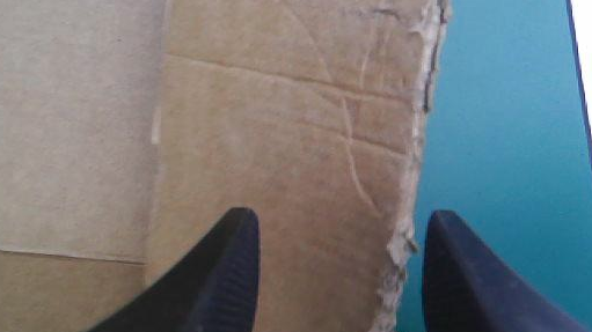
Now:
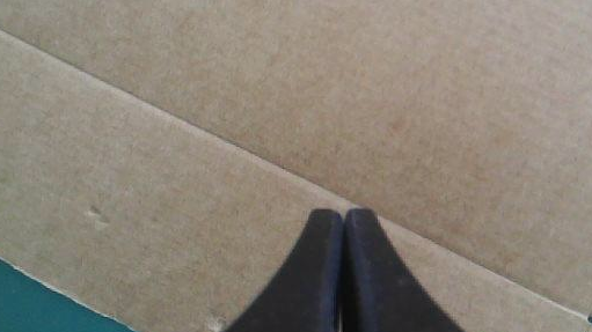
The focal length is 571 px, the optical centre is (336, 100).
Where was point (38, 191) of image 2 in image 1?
out of view
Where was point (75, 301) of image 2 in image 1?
out of view
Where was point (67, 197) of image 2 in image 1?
out of view
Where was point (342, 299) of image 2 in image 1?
on the gripper
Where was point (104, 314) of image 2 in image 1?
out of view
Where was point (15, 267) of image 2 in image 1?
out of view
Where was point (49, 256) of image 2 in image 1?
out of view
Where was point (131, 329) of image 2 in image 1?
out of view
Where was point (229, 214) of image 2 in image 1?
out of view
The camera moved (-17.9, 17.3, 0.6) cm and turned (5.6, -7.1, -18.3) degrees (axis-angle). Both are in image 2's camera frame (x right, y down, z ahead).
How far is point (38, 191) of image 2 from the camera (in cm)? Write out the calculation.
In image 1: out of view, so can't triangulate
Estimated depth ≈ 25.8 cm
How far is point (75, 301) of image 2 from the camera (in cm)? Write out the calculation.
In image 1: out of view, so can't triangulate
Estimated depth ≈ 26.0 cm
